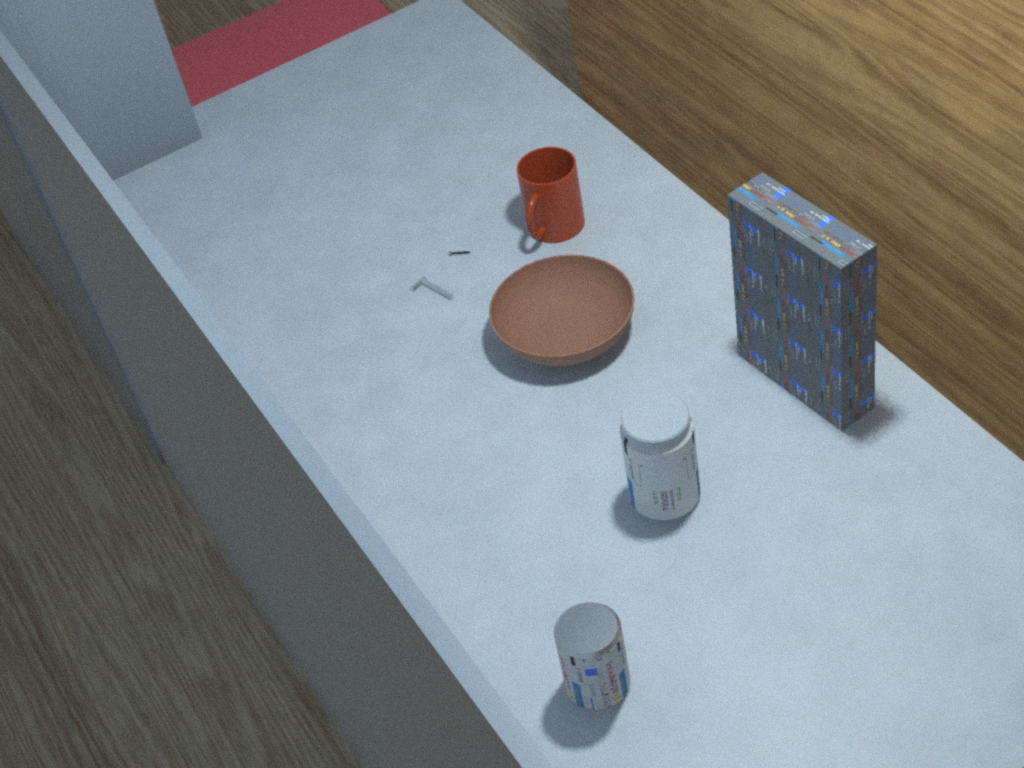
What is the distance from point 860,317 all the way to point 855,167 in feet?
1.948

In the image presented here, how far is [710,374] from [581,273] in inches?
9.83

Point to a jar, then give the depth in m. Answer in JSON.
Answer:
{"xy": [660, 455], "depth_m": 1.888}

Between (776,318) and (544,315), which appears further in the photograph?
(544,315)

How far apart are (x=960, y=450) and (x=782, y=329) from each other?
262 millimetres

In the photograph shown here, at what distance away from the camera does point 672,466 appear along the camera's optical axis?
6.252 feet

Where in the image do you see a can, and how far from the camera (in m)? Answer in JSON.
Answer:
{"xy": [592, 655], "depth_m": 1.733}

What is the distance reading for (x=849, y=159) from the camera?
2.452 m

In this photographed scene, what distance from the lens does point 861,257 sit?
1.851 m

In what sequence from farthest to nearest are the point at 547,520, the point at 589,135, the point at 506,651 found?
the point at 589,135 > the point at 547,520 > the point at 506,651

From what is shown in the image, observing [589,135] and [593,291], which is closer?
[593,291]

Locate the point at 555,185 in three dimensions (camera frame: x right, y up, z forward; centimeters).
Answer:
(6.1, 27.9, 228.7)

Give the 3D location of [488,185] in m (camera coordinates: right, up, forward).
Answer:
(-0.036, 0.303, 2.477)

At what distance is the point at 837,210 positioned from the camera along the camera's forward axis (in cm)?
255.6

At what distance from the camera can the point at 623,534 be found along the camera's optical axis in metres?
1.976

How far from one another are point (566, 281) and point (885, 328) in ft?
2.045

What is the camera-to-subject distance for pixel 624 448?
1.919 m

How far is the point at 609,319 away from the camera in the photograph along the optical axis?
222.3 centimetres

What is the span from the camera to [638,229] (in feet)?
7.731
